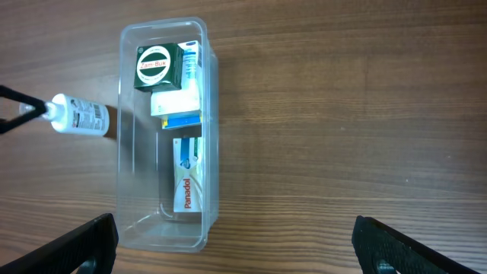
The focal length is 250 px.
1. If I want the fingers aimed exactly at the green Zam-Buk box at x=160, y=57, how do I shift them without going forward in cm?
11.5 centimeters to the left, 2.9 centimeters up.
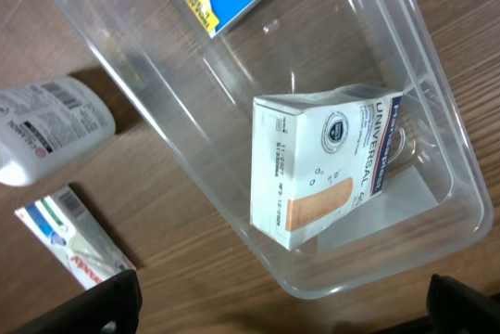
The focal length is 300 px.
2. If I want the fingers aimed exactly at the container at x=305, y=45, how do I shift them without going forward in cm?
1.1 centimeters to the right, 6.0 centimeters up.
